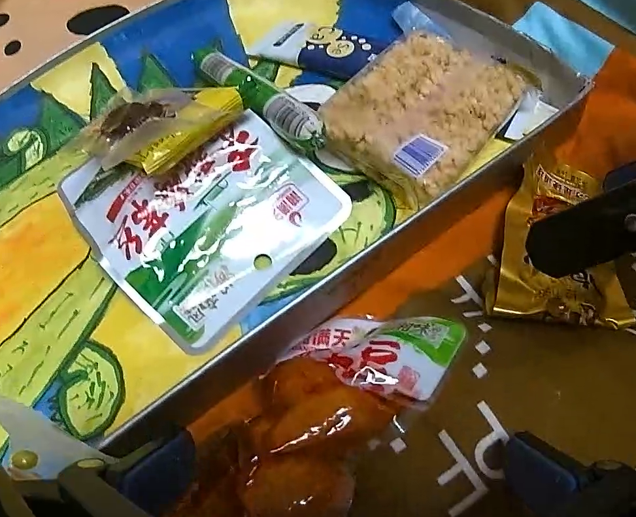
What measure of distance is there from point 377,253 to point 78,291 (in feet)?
0.45

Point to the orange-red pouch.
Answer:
(302, 442)

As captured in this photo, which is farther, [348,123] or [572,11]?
[572,11]

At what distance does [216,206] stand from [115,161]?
1.90 inches

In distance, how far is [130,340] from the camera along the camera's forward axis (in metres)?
0.19

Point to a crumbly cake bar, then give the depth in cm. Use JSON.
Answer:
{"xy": [419, 108], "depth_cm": 22.1}

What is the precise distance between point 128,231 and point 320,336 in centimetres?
9.5

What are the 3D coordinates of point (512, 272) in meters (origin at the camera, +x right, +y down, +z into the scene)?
(0.075, 0.004, 0.178)

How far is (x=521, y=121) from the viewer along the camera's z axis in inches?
8.88

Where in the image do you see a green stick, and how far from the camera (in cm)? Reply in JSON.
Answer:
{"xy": [263, 99], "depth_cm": 22.1}

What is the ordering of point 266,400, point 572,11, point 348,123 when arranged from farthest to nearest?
point 572,11 > point 348,123 > point 266,400

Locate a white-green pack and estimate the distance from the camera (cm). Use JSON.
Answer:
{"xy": [210, 233], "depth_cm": 20.1}

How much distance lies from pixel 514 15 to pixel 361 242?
20.0 centimetres

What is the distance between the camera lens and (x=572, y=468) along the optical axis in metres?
0.09

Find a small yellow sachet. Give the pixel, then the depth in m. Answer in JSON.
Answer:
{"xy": [165, 128], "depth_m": 0.188}

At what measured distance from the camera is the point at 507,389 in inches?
6.04

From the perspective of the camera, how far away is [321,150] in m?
0.23

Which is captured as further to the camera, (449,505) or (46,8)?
(46,8)

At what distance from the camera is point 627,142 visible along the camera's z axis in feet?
0.70

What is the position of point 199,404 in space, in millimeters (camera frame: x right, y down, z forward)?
(-41, 49, 158)

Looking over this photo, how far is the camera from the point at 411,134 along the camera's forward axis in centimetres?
21.2

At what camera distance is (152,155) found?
0.18 meters
